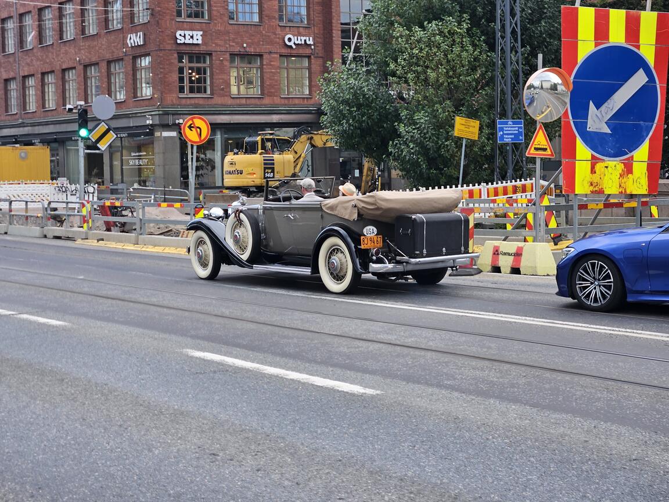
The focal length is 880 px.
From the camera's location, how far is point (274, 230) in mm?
12391

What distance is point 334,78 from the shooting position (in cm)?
3186

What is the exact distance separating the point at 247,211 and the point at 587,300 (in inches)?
201

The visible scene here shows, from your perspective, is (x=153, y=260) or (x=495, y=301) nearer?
(x=495, y=301)

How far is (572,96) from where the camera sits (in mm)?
15008

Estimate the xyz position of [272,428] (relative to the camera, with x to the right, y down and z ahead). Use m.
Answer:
(-0.37, 1.07, 5.30)

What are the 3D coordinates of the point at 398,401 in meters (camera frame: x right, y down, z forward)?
(0.43, 1.01, 5.91)

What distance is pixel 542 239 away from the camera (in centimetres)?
1526

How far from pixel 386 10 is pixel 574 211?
16.1 m

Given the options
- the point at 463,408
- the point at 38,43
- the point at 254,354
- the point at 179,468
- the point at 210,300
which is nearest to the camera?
the point at 179,468

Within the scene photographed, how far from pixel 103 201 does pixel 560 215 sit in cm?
1206

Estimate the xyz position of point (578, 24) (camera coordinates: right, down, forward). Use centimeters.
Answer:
(415, -385, 1495)

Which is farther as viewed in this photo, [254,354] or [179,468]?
[254,354]

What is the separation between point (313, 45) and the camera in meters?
43.7

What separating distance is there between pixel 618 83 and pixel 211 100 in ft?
94.5

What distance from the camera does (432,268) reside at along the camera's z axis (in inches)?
450

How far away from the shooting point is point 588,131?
15.2 meters

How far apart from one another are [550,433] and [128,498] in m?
2.44

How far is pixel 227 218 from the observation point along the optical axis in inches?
555

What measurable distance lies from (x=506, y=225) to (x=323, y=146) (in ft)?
61.9

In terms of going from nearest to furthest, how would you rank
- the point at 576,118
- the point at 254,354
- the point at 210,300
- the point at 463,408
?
1. the point at 463,408
2. the point at 254,354
3. the point at 210,300
4. the point at 576,118

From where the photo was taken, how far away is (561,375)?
669cm

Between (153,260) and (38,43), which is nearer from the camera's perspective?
(153,260)
